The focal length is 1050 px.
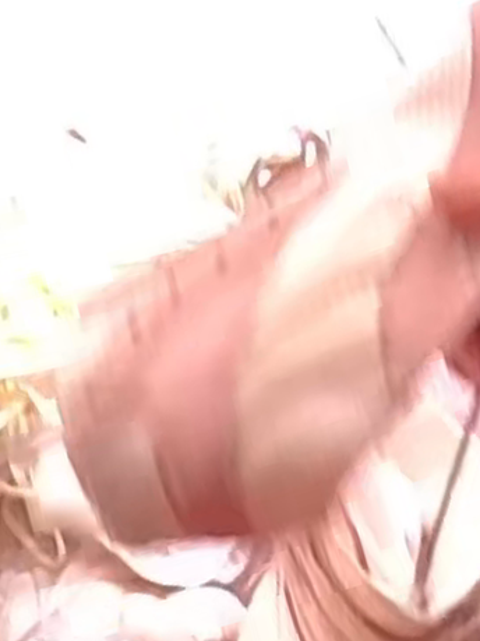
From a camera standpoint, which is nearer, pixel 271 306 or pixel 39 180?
pixel 271 306

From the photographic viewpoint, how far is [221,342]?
0.888 ft

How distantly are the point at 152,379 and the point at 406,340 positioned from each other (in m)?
0.067

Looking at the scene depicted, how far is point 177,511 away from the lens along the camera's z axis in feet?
0.880

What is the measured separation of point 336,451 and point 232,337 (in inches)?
1.62

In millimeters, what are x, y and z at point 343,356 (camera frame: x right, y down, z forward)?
(25, 9, 253)

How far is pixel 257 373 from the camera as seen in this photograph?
259 millimetres

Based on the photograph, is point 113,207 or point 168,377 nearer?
point 168,377

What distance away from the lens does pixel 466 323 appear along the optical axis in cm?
25.3

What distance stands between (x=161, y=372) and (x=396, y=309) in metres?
0.064

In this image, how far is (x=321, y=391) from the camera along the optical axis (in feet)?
0.833

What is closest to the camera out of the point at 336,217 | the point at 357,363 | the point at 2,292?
the point at 357,363

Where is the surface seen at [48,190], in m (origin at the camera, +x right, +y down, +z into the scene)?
(-0.181, -0.121, 1.025)

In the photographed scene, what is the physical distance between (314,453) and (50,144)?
2.822ft

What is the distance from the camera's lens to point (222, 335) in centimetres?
27.1

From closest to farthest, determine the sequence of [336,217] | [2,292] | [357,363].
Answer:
1. [357,363]
2. [336,217]
3. [2,292]

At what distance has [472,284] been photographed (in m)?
0.256

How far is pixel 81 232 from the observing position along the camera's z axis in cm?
99.6

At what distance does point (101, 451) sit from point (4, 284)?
0.720 meters

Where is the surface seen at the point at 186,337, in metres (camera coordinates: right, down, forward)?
(-0.014, 0.005, 0.276)

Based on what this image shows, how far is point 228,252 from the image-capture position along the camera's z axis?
289 mm

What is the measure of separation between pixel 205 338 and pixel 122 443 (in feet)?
0.115

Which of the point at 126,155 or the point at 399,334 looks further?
the point at 126,155
